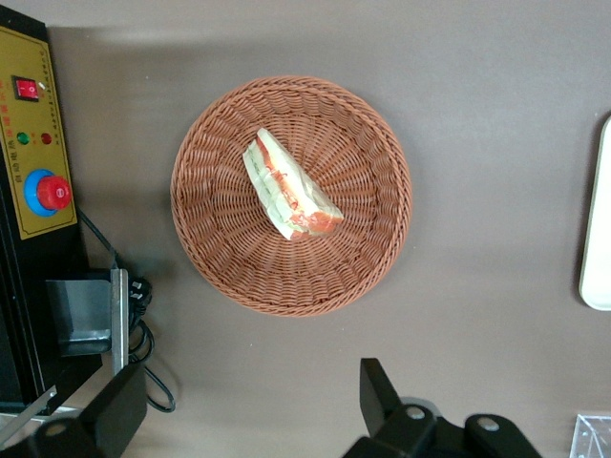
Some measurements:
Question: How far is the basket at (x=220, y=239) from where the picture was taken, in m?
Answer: Somewhere near 0.509 m.

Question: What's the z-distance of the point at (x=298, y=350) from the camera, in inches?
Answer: Close to 22.2 in.

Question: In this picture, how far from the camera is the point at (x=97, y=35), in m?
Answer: Roughly 0.473 m.

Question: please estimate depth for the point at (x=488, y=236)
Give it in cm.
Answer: Roughly 49.8 cm from the viewpoint.

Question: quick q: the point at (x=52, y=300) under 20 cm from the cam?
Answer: No.

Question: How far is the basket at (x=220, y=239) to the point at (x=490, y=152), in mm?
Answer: Around 373 mm, point to point.

